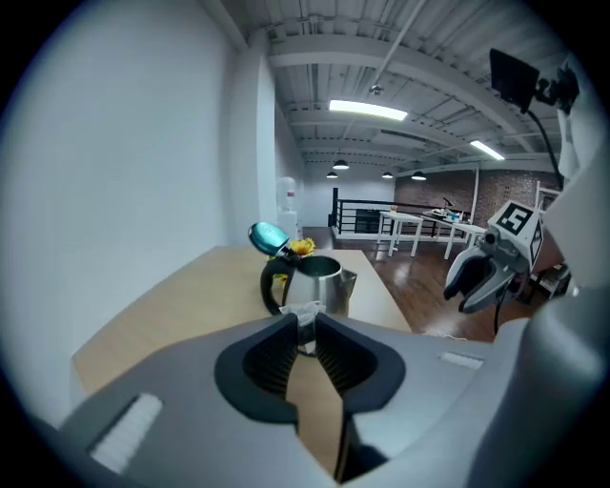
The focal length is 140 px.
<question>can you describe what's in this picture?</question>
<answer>a gripper reaches toward a silver pitcher on a wooden table, with yellow flowers and a shiny teal object behind it, in a big room with white tables, a brick wall and another robot gripper on the right.</answer>
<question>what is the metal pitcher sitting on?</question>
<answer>a light wooden table</answer>
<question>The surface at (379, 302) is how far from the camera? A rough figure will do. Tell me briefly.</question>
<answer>The distance between the lens and the surface at (379, 302) is 0.4 metres.</answer>
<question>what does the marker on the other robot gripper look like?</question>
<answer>it's a blocky black and white square pattern.</answer>
